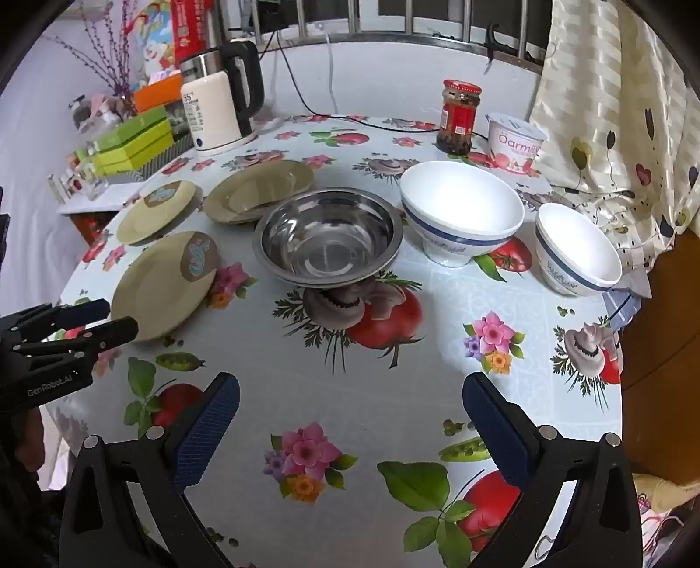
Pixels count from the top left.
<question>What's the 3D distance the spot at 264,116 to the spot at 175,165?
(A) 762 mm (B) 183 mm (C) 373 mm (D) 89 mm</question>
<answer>(C)</answer>
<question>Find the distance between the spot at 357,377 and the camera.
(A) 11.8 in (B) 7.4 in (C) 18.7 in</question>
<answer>(B)</answer>
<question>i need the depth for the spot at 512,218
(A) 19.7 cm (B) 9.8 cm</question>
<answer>(A)</answer>
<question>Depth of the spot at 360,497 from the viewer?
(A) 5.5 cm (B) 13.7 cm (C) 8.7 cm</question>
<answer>(B)</answer>
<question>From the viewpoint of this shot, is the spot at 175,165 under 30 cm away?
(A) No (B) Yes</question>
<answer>(A)</answer>
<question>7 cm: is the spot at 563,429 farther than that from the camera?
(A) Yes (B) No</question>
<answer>(A)</answer>
